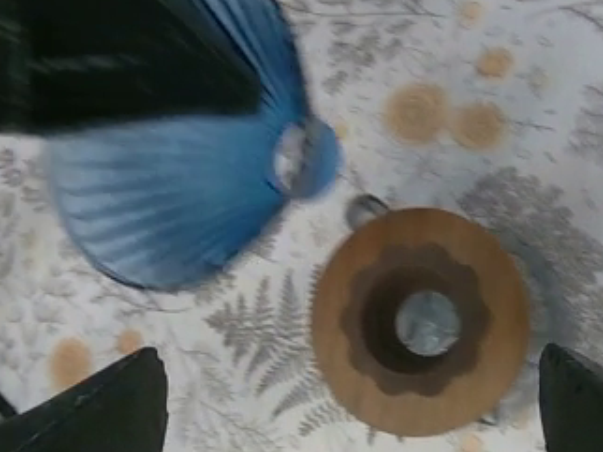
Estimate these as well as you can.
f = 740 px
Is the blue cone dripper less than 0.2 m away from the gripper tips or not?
yes

